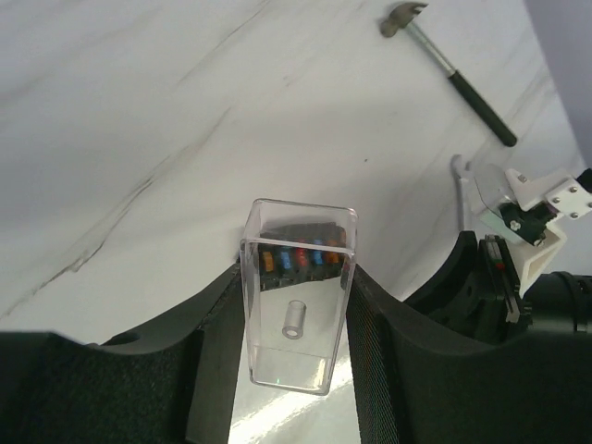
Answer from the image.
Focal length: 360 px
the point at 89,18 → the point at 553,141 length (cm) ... 63.5
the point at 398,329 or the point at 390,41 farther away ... point at 390,41
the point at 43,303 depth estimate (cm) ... 26.5
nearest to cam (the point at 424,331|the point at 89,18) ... point at 424,331
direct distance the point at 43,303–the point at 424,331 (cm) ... 28.6
